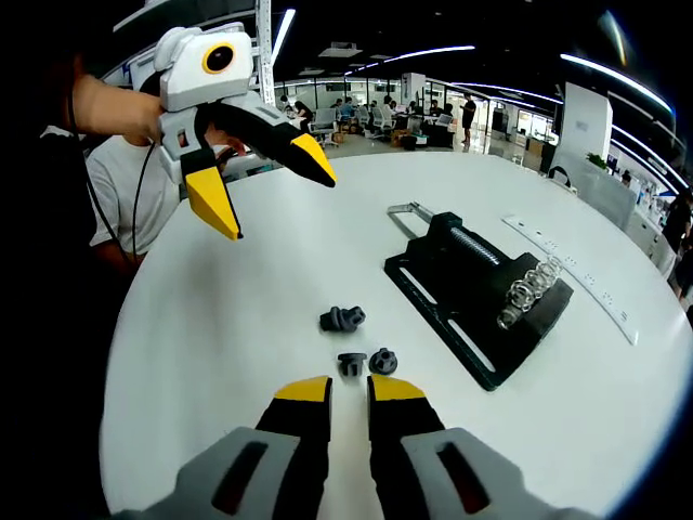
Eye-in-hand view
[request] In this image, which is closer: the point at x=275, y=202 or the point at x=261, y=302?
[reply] the point at x=261, y=302
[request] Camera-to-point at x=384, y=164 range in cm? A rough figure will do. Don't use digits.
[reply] fifty-three centimetres
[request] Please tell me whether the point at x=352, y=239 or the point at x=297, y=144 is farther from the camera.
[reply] the point at x=352, y=239
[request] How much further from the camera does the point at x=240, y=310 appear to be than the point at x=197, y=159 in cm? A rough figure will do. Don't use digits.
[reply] eight centimetres
